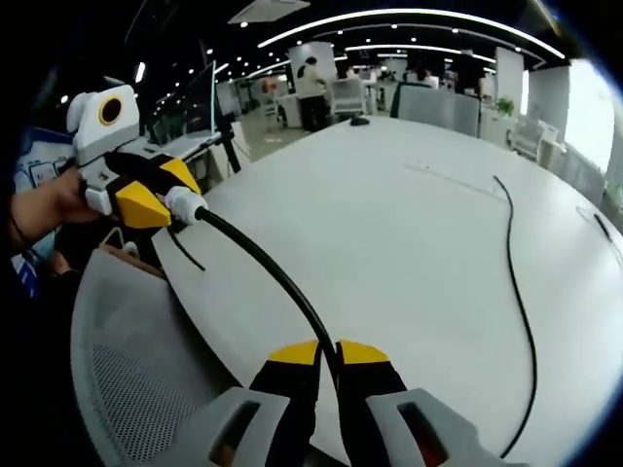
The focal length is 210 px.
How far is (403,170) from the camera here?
0.475 m

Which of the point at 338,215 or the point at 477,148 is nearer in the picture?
the point at 338,215

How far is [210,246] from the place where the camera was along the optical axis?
0.359m

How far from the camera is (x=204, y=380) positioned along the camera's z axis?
0.604 ft

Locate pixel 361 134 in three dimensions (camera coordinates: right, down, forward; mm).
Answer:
(162, -429, 734)

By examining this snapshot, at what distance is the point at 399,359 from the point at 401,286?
0.321 feet

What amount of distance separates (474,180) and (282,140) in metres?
3.470

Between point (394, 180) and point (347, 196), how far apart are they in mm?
130

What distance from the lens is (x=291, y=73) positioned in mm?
4044

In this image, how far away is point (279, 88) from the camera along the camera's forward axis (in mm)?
4211

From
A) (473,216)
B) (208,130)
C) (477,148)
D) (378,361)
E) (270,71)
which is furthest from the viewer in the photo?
(270,71)

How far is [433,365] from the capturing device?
0.562 ft

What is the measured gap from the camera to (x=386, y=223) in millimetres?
343

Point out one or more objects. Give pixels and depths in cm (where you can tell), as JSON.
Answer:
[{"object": "cable", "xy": [268, 269]}, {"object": "gland", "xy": [184, 205], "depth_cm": 10.2}]

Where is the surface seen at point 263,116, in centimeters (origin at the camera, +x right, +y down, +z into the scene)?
(-137.7, -300.1, 412.3)

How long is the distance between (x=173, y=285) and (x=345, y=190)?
39.7 cm

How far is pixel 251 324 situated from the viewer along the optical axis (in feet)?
0.784

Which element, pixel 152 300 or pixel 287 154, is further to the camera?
pixel 287 154
